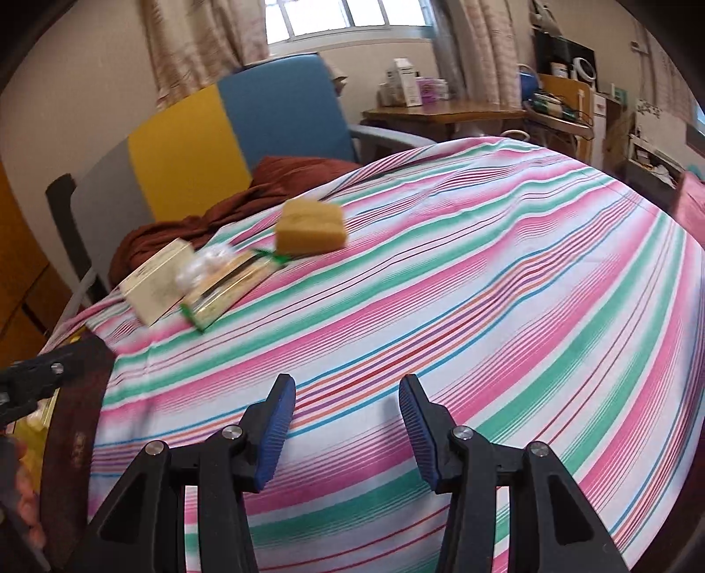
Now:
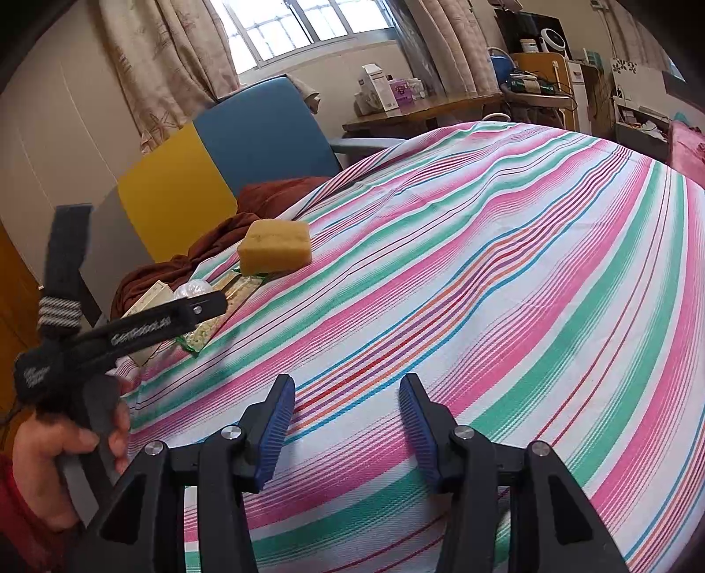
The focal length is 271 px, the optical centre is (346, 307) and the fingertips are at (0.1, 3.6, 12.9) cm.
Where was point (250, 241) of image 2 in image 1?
[287, 220]
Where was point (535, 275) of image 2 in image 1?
[553, 294]
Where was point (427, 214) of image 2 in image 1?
[461, 220]
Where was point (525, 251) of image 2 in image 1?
[546, 272]
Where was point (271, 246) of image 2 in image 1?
[310, 228]
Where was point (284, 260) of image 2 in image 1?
[319, 242]
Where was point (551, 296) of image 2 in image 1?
[566, 313]
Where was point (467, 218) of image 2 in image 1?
[498, 232]
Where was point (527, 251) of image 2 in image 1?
[547, 272]
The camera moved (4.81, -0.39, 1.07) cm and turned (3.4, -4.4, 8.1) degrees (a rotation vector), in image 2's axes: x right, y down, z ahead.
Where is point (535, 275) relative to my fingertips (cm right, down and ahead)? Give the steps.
Same point in image 1: (553, 294)
Lens distortion: too large to triangulate
Depth ≈ 13.5 cm
Right of the camera ≈ 11.5 cm
Down from the camera ≈ -1.9 cm
Offset = (right, down, depth) - fingertips = (11.5, -1.9, 13.5) - (0.1, 3.6, 12.9) = (11.4, -5.5, 0.6) cm
Between the fingers? no
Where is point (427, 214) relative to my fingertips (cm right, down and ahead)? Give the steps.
Same point in image 1: (461, 220)
Lens distortion: too large to triangulate
Depth ≈ 23.5 cm
Right of the camera ≈ 7.6 cm
Down from the camera ≈ -8.7 cm
Offset = (right, down, depth) - fingertips = (7.6, -8.7, 23.5) - (0.1, 3.6, 12.9) = (7.5, -12.3, 10.6) cm
Between the fingers? no
